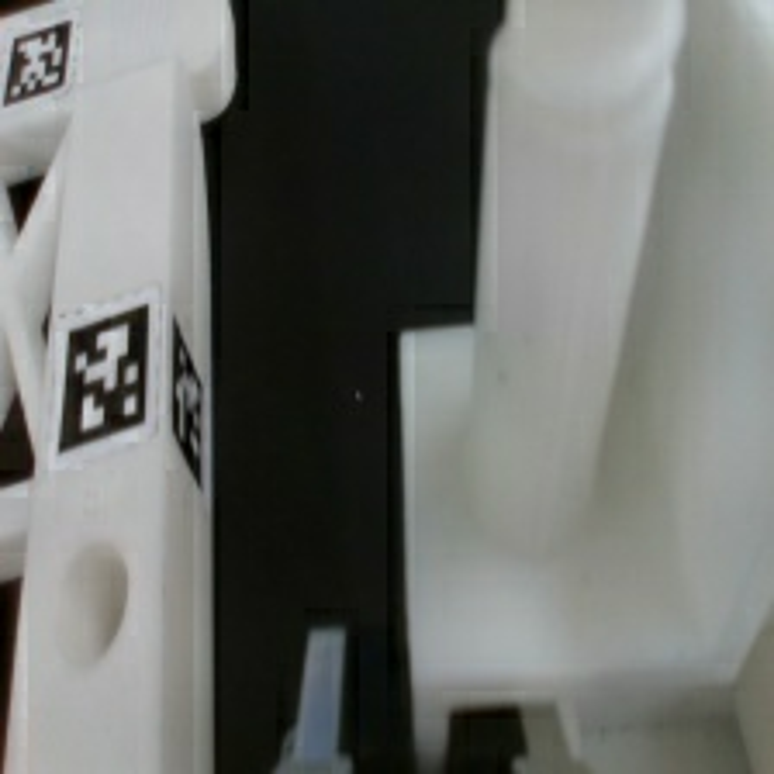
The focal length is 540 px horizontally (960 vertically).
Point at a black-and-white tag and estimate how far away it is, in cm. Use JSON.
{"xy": [105, 357], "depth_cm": 13.1}
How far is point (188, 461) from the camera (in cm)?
13.5
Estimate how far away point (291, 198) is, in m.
0.184
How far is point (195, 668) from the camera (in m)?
0.124
